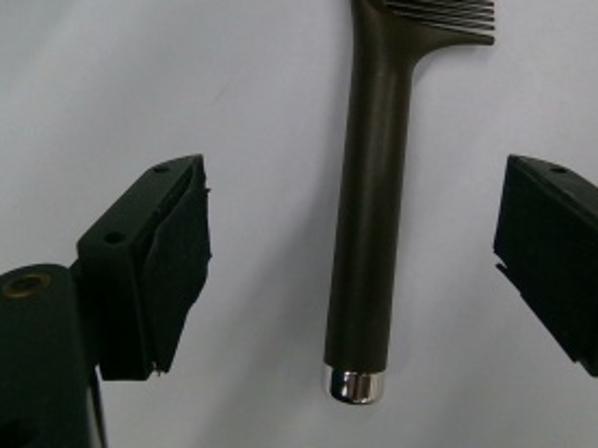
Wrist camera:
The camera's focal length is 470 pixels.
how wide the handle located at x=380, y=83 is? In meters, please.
0.017

